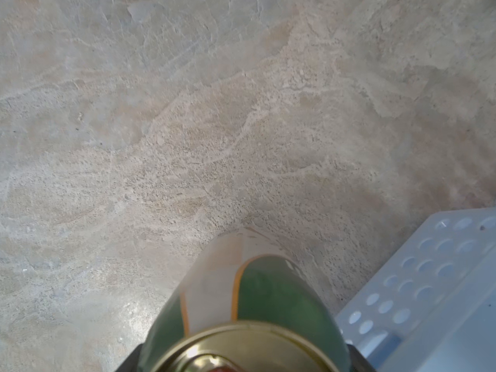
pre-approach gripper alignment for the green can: Left by 3mm, then up by 37mm.
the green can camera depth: 61mm.
